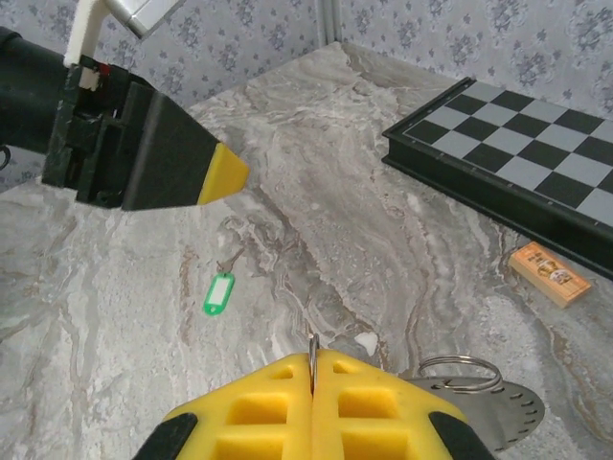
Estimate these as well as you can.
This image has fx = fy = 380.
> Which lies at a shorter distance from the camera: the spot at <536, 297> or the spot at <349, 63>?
the spot at <536, 297>
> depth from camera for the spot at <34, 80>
180 mm
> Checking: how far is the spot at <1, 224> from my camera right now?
499 mm
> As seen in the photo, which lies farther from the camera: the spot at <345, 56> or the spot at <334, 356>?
the spot at <345, 56>
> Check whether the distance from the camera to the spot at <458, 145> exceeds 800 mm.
nope
